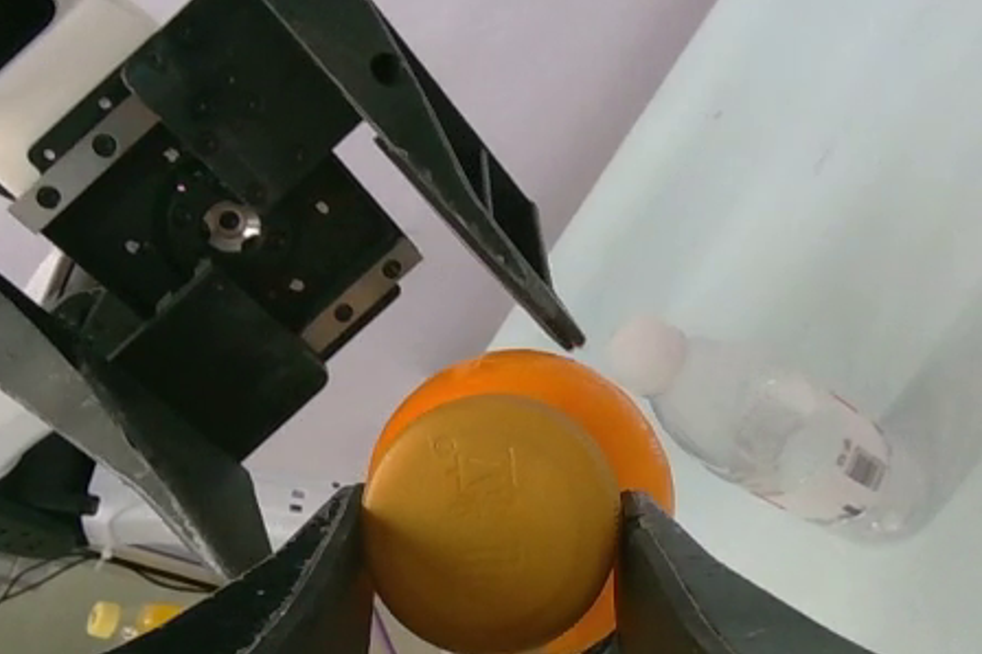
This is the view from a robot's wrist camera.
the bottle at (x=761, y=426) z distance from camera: 15 inches
